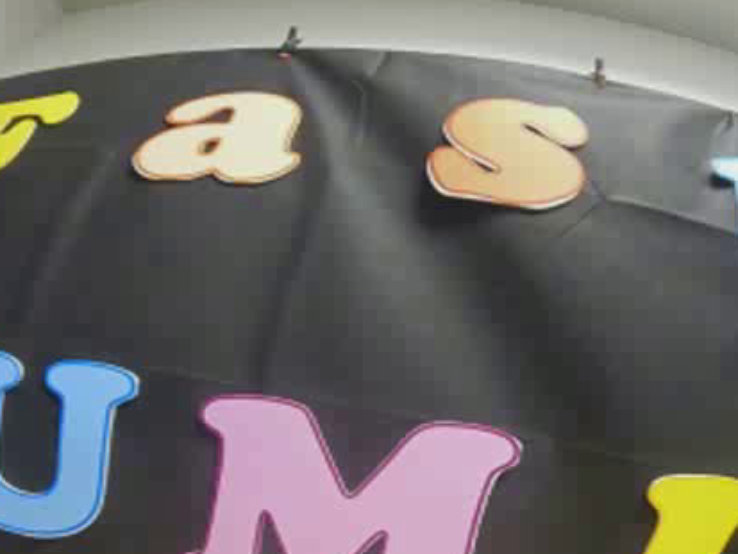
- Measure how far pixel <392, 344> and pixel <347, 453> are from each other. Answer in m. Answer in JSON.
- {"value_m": 0.182}
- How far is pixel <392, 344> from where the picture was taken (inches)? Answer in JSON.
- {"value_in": 30.9}
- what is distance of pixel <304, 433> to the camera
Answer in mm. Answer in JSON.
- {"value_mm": 735}
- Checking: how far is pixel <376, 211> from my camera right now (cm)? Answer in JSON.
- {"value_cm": 88.5}
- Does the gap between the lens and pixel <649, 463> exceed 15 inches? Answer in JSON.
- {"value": true}
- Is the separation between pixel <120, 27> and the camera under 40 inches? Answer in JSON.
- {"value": false}
